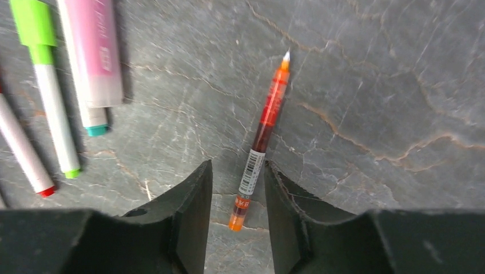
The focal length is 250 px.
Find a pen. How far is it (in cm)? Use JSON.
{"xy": [282, 74], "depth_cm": 14.7}
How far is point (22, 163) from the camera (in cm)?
15.8
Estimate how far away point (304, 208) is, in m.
0.078
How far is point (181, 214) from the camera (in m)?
0.070
